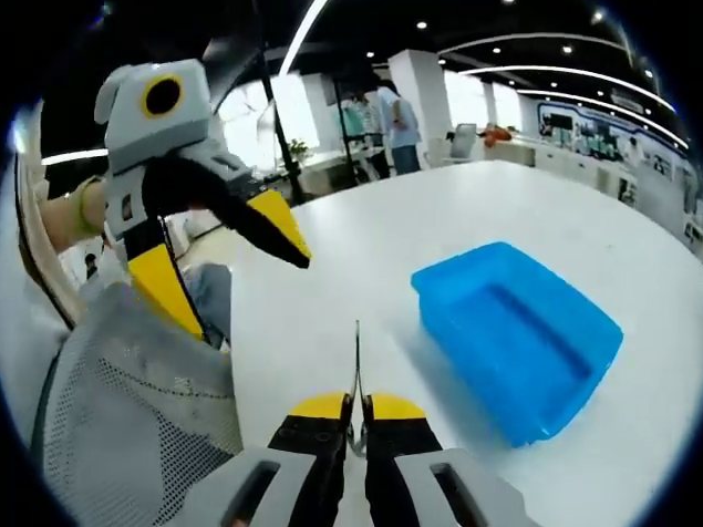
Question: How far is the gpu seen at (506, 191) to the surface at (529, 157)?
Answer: no gpu visible

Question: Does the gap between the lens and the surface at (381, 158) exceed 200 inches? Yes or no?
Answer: no

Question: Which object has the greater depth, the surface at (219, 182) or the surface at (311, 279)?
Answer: the surface at (311, 279)

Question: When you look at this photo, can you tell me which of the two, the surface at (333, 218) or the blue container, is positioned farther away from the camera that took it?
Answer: the surface at (333, 218)

